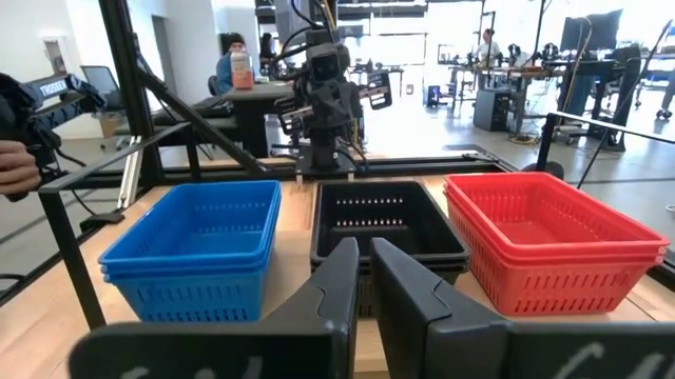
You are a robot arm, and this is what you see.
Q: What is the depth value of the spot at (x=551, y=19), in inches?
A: 155.9 inches.
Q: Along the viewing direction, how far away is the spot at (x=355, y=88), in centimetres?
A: 53.4 centimetres.
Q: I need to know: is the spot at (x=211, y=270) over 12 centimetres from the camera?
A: Yes.
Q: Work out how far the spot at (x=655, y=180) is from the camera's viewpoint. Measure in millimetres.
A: 2834 millimetres.
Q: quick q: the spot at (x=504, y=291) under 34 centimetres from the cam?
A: Yes.
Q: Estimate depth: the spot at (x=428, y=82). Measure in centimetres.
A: 461.1 centimetres.
